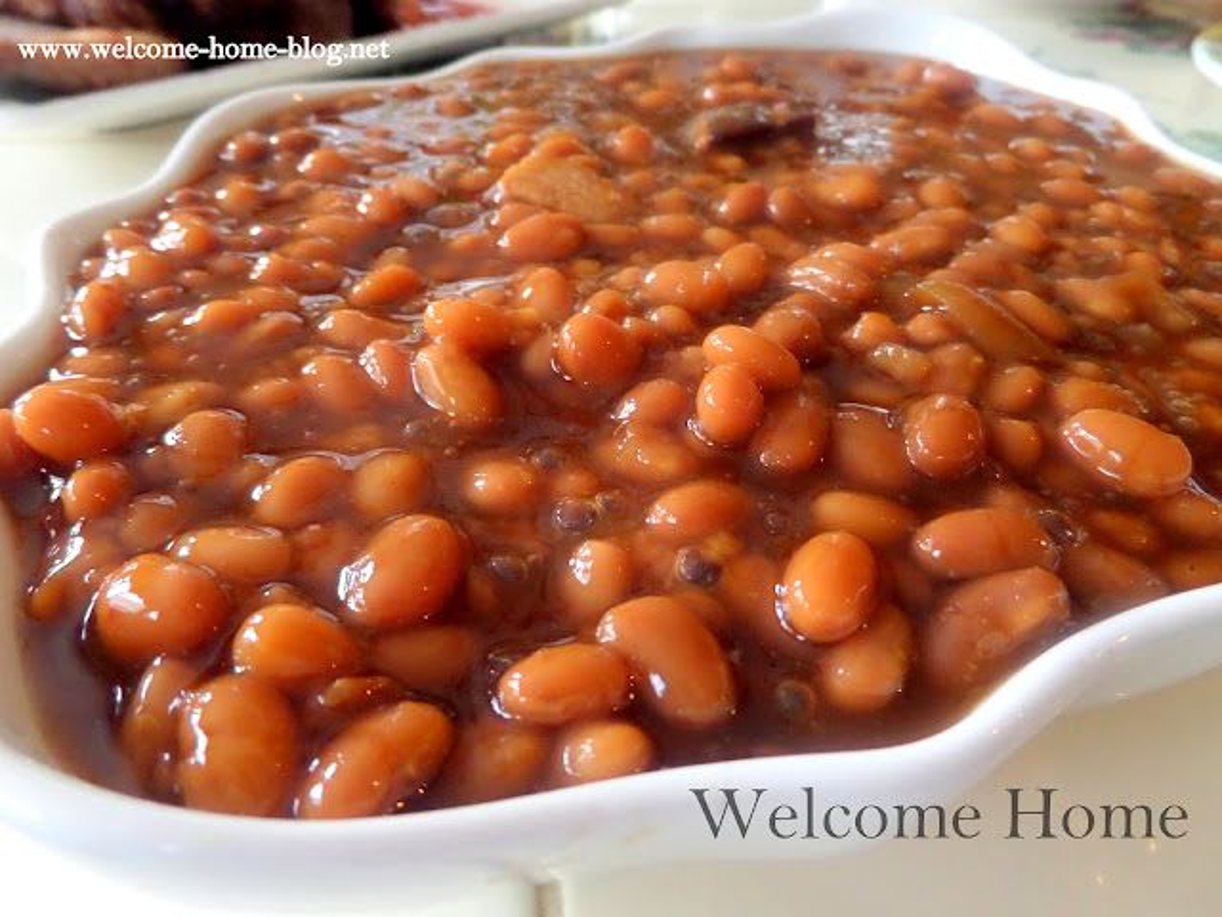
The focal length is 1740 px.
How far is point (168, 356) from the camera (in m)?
0.15
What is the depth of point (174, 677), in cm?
12.2
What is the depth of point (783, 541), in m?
0.13
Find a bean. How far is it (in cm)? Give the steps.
Pixel: (377, 763)
Edge pixels: (294, 812), (447, 719)
Apparent size = √((447 − 294)² + (812 − 719)²) = 179 px
Actual size ≈ 1.2 cm
Distance from the camera = focal length × actual size ÷ apparent size = 1740 × 1.2 ÷ 179 = 11.7 cm
